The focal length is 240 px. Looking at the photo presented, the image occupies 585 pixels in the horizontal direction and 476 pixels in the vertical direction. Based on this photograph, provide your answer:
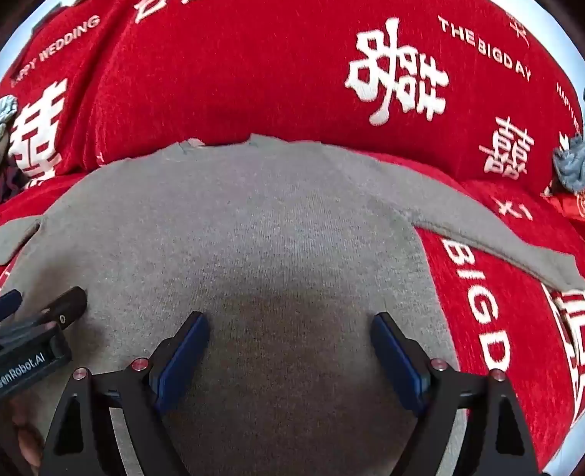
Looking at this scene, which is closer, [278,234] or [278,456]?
[278,456]

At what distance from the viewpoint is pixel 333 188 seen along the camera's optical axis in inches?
8.66

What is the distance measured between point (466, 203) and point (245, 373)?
30.4cm

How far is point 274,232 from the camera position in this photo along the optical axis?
6.56 inches

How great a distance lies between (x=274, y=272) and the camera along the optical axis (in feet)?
0.46

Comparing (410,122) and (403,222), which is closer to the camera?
(403,222)

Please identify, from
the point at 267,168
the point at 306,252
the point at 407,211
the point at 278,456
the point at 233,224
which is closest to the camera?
the point at 278,456

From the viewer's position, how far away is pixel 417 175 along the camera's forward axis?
27.5 cm

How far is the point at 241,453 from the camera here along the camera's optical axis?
6.5 cm

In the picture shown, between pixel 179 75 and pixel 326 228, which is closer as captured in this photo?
pixel 326 228

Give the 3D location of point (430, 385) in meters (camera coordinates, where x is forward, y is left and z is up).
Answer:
(0.058, -0.047, -0.048)

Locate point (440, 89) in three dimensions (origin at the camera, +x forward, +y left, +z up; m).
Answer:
(0.294, -0.260, 0.267)

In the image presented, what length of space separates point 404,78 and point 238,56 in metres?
0.26

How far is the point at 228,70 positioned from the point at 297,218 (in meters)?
0.28

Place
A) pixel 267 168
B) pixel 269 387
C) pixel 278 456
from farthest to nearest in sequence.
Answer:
pixel 267 168 → pixel 269 387 → pixel 278 456

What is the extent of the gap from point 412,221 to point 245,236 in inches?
5.54

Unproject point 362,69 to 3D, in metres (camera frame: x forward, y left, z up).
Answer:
(0.285, -0.107, 0.260)

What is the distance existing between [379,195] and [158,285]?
0.20 metres

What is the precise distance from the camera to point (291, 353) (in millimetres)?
102

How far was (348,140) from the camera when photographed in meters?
0.37

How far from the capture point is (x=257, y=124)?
34.6 cm

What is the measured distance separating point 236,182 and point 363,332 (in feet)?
0.61

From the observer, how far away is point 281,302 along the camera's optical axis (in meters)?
0.12
